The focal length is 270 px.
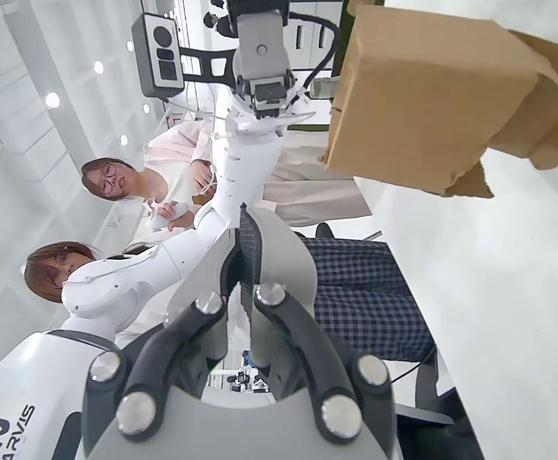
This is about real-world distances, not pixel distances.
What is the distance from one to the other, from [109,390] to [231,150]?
40.7 centimetres

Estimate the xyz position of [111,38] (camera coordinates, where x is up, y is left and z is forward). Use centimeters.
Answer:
(372.0, 322.1, 473.4)

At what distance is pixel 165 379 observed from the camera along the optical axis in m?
0.064

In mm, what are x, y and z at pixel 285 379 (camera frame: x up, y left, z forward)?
(-44, -2, 79)

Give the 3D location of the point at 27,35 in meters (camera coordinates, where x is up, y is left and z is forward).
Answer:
(2.763, 3.521, 3.201)

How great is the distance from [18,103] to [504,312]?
5.039 metres

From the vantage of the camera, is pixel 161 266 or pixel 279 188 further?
pixel 279 188

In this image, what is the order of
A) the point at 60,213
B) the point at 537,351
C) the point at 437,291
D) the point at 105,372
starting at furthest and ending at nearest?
the point at 60,213, the point at 437,291, the point at 537,351, the point at 105,372

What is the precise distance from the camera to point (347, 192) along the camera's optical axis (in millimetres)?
965

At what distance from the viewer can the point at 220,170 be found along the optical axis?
478 millimetres

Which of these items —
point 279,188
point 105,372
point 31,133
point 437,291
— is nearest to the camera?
point 105,372

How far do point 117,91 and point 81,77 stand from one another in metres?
0.852

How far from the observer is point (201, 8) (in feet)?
16.704

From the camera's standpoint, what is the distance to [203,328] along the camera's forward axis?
7.8 centimetres

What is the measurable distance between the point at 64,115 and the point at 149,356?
5.435 metres

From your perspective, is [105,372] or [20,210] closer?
[105,372]

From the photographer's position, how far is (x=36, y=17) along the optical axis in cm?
323.5

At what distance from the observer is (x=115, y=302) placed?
1.521 ft

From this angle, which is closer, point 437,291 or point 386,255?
point 437,291

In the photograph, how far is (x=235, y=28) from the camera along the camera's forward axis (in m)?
0.218

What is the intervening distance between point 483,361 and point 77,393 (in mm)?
462

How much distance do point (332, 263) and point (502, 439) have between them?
24.93 inches

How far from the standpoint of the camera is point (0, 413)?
262mm
